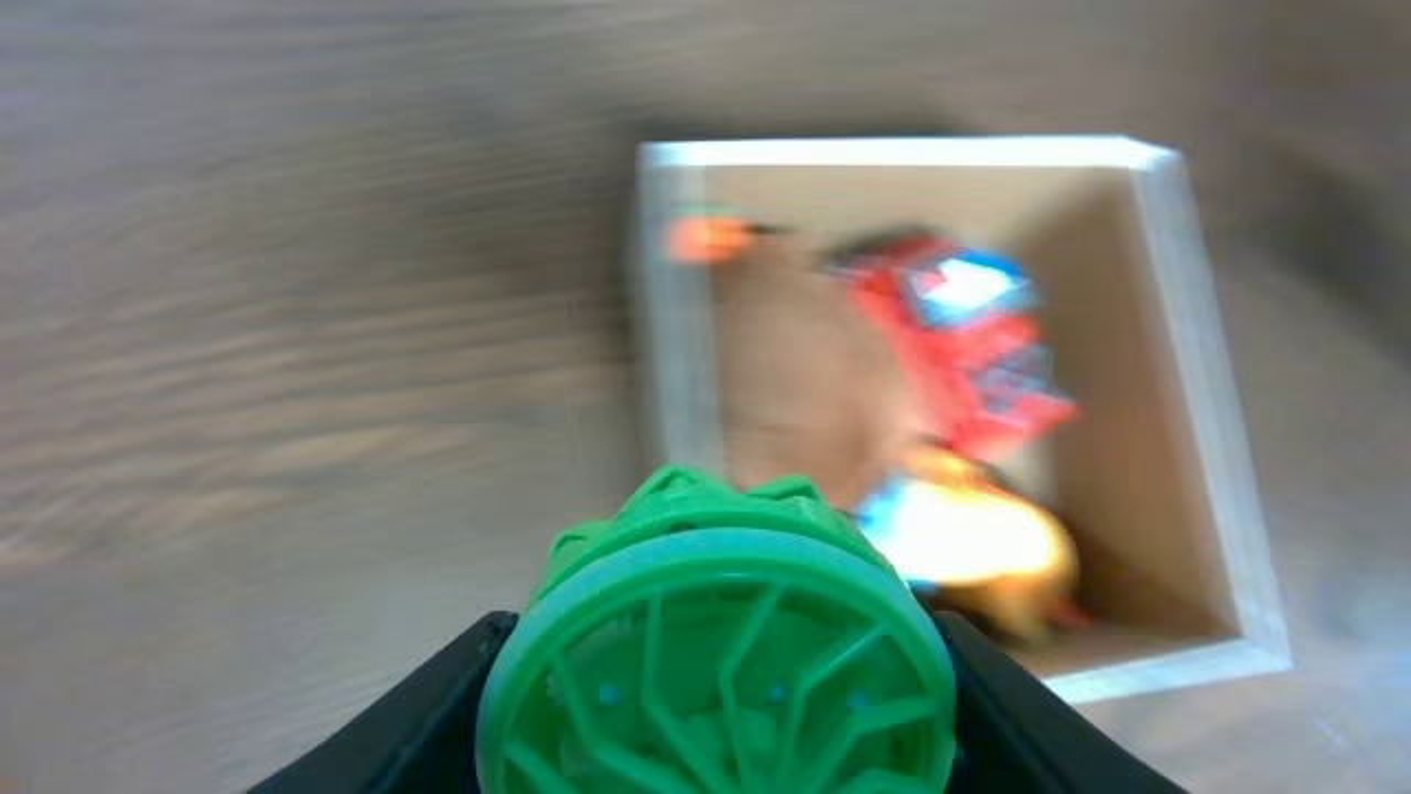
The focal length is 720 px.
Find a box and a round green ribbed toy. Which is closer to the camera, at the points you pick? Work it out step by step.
Box: pixel (1070, 201), depth ≈ 29.8 cm
Round green ribbed toy: pixel (722, 664), depth ≈ 7.3 cm
Depths: 7.3 < 29.8
Closer to the camera: round green ribbed toy
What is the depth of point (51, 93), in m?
0.296
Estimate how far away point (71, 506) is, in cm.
26.9
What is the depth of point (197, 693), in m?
0.266
